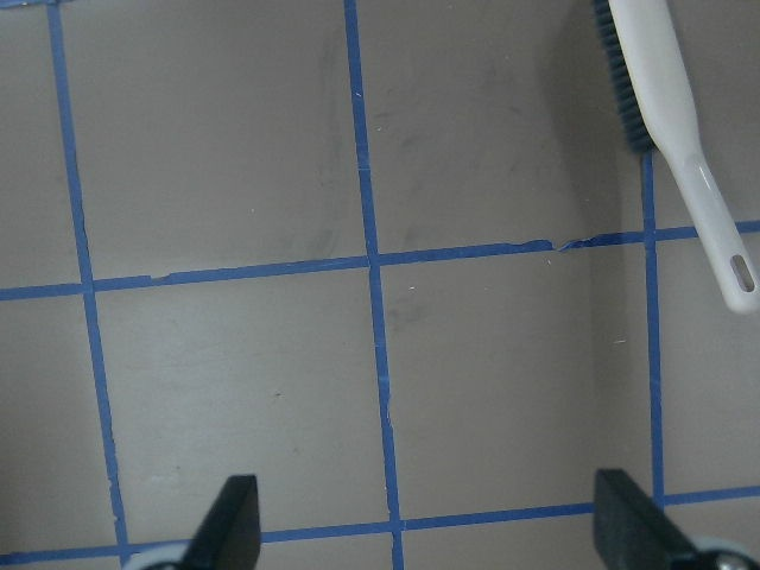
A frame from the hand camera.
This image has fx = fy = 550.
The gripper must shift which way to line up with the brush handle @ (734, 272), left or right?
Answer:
right
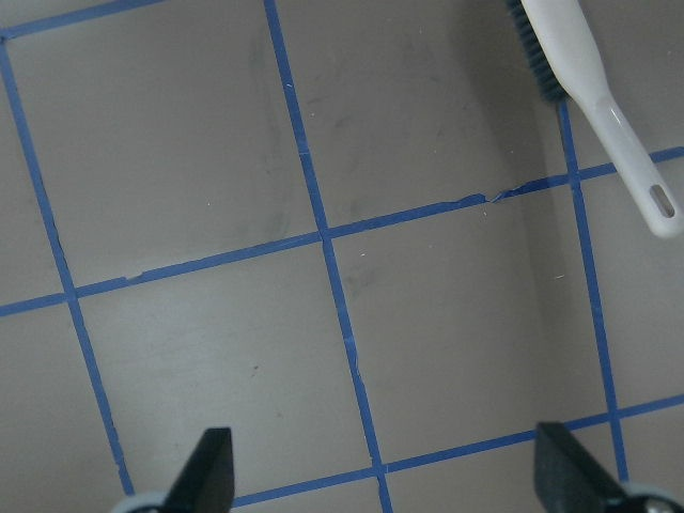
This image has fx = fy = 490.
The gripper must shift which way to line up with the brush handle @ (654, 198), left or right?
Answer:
right
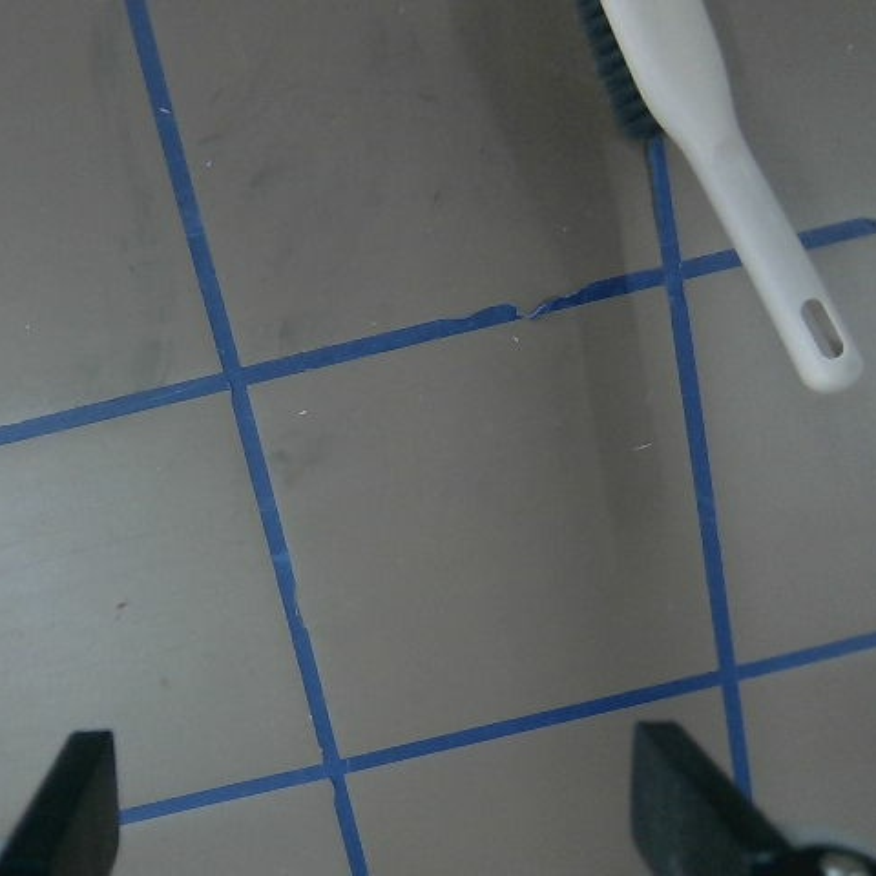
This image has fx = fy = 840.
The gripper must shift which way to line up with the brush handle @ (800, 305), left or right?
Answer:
right
